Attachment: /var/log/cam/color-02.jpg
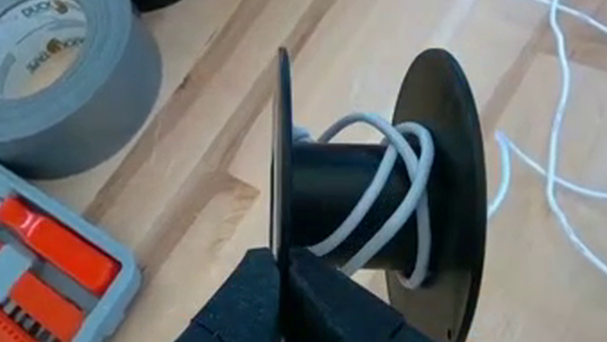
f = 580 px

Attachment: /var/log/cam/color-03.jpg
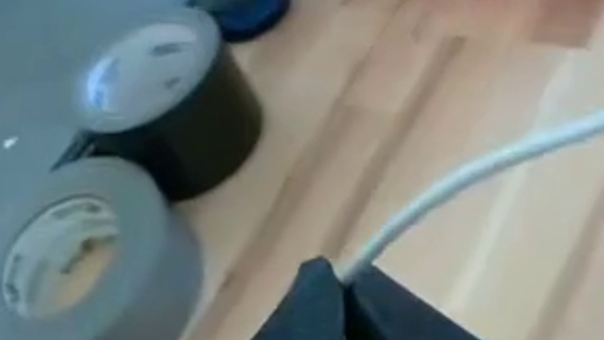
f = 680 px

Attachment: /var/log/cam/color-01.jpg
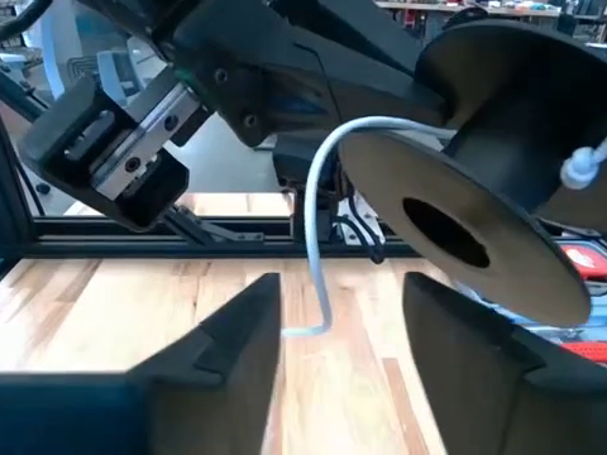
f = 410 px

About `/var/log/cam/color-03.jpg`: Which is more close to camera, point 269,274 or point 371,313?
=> Pretty sure it's point 371,313.
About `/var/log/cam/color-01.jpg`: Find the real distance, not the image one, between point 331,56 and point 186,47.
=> It comes to 0.046 meters.
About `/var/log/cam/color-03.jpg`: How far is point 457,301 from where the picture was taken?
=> The camera is 0.334 meters from point 457,301.
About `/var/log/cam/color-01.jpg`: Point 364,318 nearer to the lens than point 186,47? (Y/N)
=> N
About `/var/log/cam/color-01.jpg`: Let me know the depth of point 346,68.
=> Its depth is about 0.121 meters.
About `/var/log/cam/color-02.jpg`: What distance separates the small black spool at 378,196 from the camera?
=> About 0.130 meters from the camera.
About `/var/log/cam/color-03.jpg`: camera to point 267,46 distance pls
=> Estimated at 0.504 meters.
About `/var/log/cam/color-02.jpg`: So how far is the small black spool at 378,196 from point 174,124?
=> Close to 0.243 meters.
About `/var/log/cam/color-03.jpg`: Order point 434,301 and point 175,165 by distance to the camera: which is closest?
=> That would be point 434,301.
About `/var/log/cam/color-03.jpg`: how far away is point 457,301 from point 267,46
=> About 0.252 meters apart.
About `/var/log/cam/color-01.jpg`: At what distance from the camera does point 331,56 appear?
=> It's roughly 0.122 meters from the lens.
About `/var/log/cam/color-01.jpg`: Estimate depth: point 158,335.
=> The camera is 0.399 meters from point 158,335.
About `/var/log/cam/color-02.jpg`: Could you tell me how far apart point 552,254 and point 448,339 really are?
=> My estimate is 0.182 meters.
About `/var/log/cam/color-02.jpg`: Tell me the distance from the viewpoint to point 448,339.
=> 0.122 meters or so.
